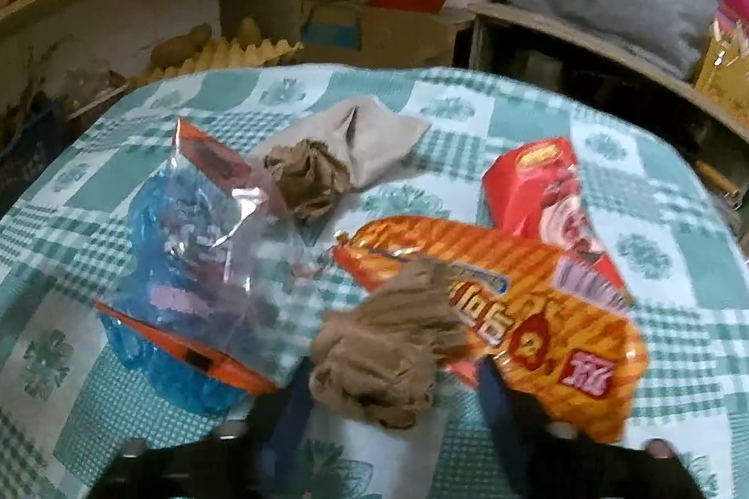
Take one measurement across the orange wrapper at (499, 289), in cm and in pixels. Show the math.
True span ≈ 6.1 cm
Opposite edges: (461, 377), (523, 238)
Span in pixels = √((523 - 461)² + (377 - 238)²) = 152 px
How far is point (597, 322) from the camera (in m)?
0.100
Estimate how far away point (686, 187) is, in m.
0.254
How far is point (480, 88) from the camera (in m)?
0.305
